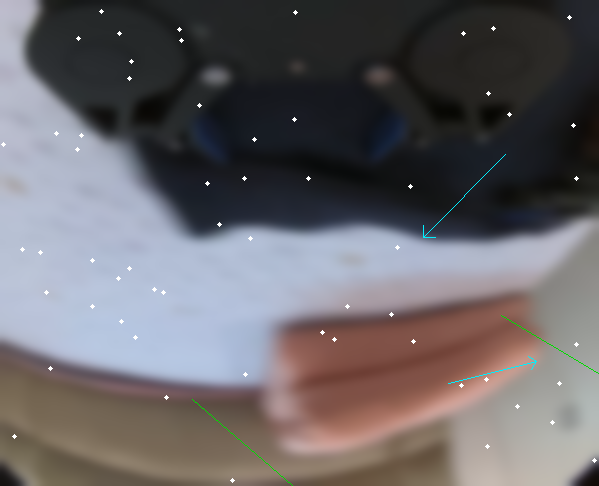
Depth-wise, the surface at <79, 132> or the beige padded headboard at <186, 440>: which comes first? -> surface at <79, 132>
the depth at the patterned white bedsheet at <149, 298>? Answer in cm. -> 30.5
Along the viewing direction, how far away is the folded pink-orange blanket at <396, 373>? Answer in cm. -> 36.6
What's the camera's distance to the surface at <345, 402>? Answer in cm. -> 33.0
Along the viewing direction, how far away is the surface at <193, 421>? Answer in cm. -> 64.8
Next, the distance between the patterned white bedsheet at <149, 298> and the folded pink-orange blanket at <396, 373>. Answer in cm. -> 37.1
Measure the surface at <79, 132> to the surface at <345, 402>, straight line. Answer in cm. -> 42.6
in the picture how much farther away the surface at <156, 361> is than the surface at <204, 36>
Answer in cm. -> 45.7
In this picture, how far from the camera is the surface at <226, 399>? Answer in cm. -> 71.0
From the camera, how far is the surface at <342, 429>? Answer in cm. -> 31.7
